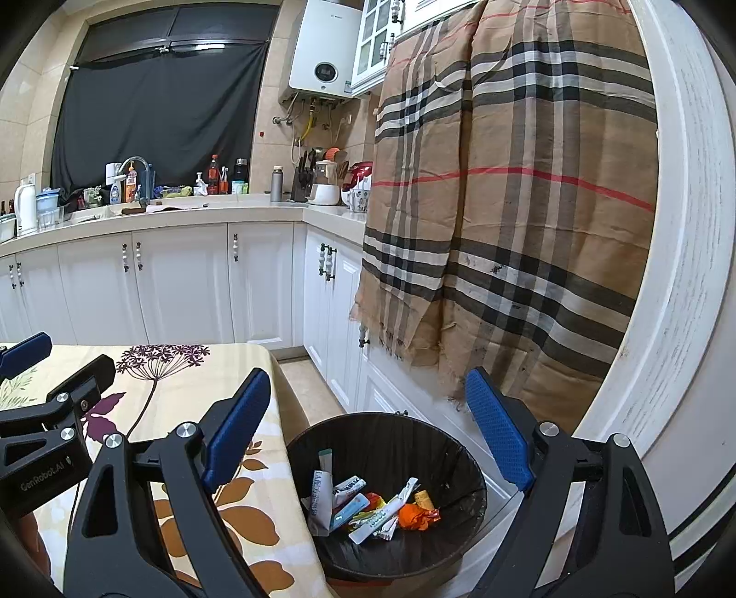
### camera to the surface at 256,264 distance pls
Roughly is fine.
About 117 centimetres

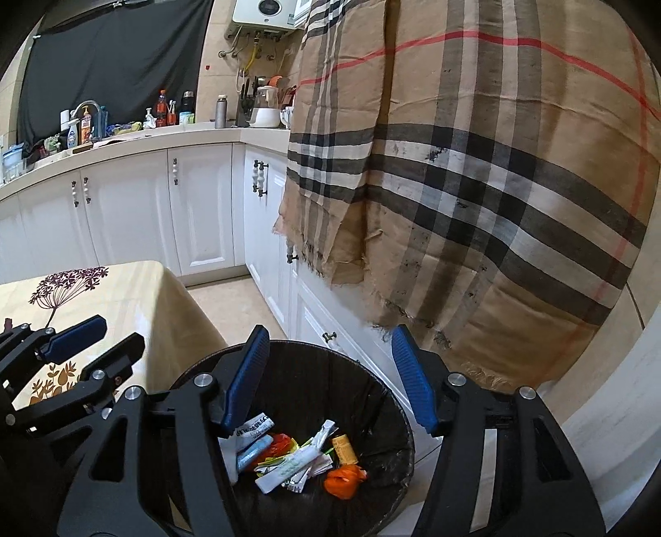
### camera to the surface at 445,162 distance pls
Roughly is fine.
About 20 centimetres

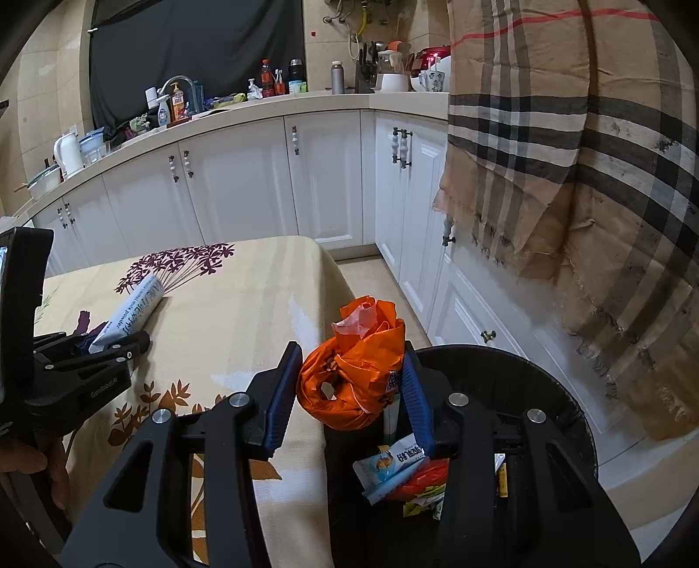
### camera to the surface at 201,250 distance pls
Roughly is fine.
About 29 centimetres

